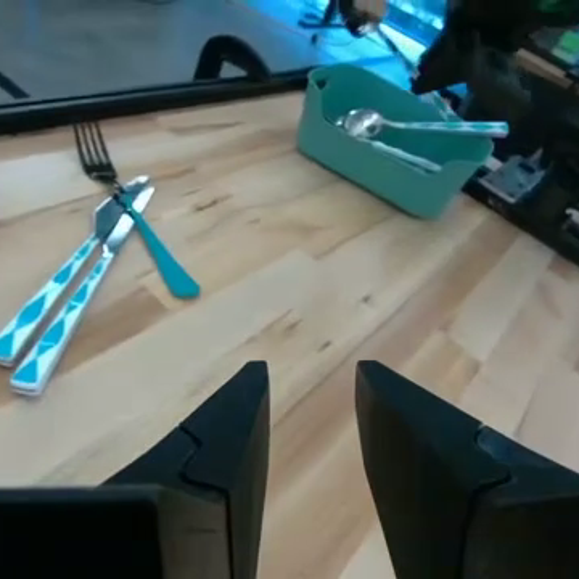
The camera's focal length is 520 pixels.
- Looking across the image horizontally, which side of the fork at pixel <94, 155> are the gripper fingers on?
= right
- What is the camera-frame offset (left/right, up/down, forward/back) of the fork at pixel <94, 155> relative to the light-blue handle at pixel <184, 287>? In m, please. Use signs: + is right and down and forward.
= (-0.09, -0.11, 0.08)
